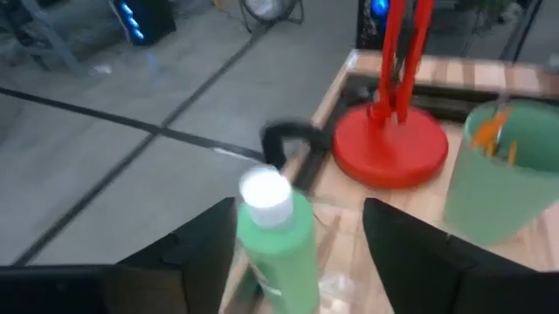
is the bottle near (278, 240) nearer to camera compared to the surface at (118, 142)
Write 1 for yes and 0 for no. 1
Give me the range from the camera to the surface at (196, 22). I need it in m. Maybe 3.300 meters.
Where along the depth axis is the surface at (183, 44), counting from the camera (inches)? 112.9 inches from the camera.
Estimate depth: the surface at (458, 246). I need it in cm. I'd say 6.9 centimeters.
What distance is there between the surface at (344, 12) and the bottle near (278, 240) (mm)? Best guess: 3392 millimeters.
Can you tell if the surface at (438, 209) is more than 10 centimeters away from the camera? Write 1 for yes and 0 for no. 1
